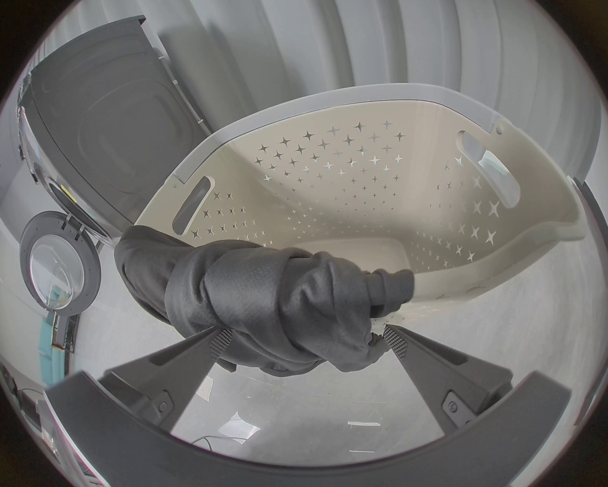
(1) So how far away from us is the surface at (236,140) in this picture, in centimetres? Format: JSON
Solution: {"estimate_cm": 24.2}
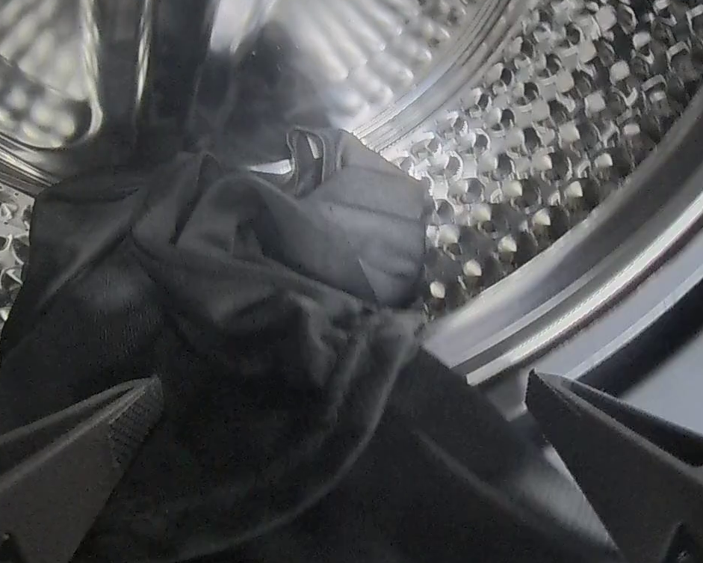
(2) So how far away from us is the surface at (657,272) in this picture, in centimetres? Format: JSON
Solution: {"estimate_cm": 10.9}
